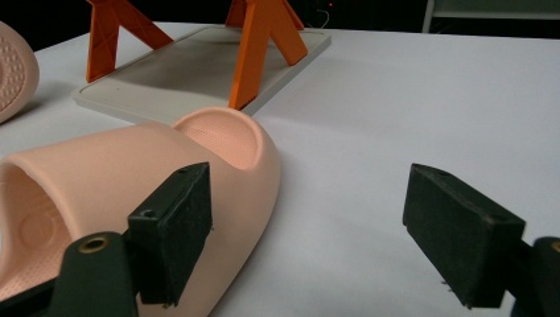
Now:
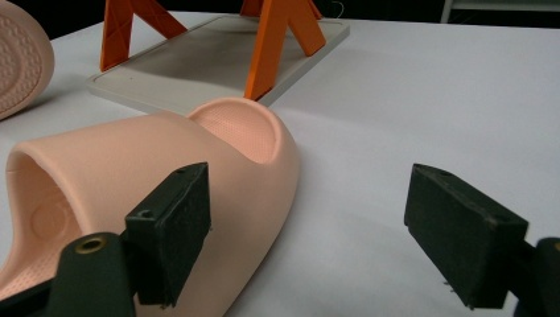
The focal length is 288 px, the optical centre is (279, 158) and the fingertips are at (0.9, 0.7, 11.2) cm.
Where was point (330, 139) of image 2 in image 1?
[312, 145]
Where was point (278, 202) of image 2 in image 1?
[260, 206]
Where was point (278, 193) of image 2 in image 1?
[260, 197]
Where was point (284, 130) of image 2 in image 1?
[266, 137]
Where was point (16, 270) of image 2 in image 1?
[4, 278]
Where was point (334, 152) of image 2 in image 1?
[316, 158]
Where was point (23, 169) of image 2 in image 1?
[12, 180]
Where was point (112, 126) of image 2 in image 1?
[100, 136]
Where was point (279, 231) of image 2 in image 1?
[261, 234]
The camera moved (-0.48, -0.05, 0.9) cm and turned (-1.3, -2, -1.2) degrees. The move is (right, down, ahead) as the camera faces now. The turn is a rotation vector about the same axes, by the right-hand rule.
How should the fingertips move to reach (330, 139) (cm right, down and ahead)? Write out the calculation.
Same point in image 1: (312, 145)
Lens distortion: small
Without the rotation = (312, 145) rotated by (1.3, 2, 1.2) degrees = (323, 139)
Parallax in x = 323 - 330 = -7 px, too small to triangulate
Estimated depth ≈ 21.9 cm
Right of the camera = (x - centre x) · depth / focal length = (330 - 279) · 21.9 / 288 = 3.9 cm
Down from the camera = (y - centre y) · depth / focal length = (139 - 158) · 21.9 / 288 = -1.4 cm
Offset = (right, down, depth) - fingertips = (3.9, -1.4, 21.9) - (0.9, 0.7, 11.2) = (3.0, -2.1, 10.7) cm
Would the fingertips close on that exact spot? no
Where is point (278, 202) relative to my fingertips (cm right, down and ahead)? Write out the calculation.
Same point in image 1: (260, 206)
Lens distortion: small
Without the rotation = (260, 206) rotated by (1.3, 2, 1.2) degrees = (269, 199)
Parallax in x = 269 - 278 = -9 px, too small to triangulate
Estimated depth ≈ 14.8 cm
Right of the camera = (x - centre x) · depth / focal length = (278 - 279) · 14.8 / 288 = -0.1 cm
Down from the camera = (y - centre y) · depth / focal length = (202 - 158) · 14.8 / 288 = 2.3 cm
Offset = (right, down, depth) - fingertips = (-0.1, 2.3, 14.8) - (0.9, 0.7, 11.2) = (-1.0, 1.6, 3.6) cm
Would the fingertips close on that exact spot? no
